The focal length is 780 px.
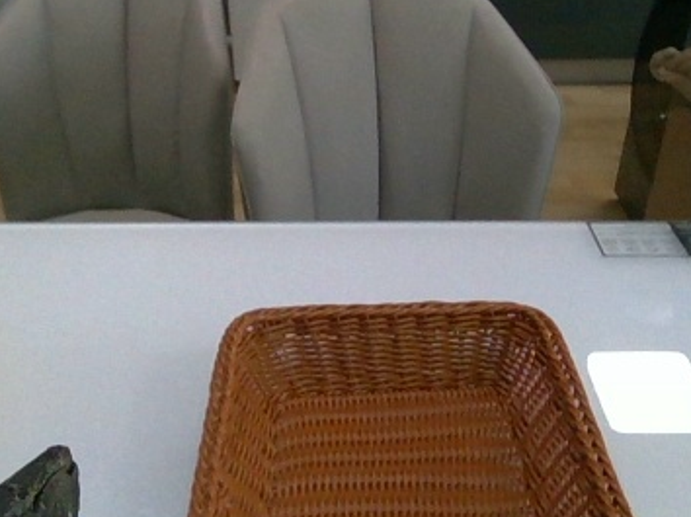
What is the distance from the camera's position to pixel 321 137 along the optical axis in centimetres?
113.3

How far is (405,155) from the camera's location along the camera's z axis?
1.15 meters

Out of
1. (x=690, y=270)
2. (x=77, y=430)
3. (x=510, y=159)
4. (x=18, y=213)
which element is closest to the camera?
(x=77, y=430)

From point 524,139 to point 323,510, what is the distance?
0.70m

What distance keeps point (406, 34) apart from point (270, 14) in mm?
191

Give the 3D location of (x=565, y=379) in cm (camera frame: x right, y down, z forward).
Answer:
(14.6, 8.1, 51.5)

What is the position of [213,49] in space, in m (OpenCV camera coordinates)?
(-0.215, -0.339, 1.279)

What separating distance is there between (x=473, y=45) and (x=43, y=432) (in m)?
0.78

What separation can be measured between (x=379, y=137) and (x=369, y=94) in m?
0.06

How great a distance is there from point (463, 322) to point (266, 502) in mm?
198

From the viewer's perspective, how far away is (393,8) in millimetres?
1100

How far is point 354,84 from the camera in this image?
3.669 feet

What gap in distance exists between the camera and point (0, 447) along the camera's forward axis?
56.4cm

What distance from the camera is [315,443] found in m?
0.55

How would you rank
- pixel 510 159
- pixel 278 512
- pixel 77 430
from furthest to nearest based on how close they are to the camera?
pixel 510 159
pixel 77 430
pixel 278 512

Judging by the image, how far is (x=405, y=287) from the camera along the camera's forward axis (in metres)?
0.74

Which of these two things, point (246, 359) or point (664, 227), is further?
point (664, 227)

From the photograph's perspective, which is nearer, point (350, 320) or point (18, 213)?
point (350, 320)

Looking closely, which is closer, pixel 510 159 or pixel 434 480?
pixel 434 480

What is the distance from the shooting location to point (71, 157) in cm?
147.1

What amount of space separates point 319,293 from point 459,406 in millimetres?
203

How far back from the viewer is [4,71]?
133.9cm

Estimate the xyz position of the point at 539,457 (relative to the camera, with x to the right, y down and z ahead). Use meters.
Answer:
(0.131, 0.134, 0.517)
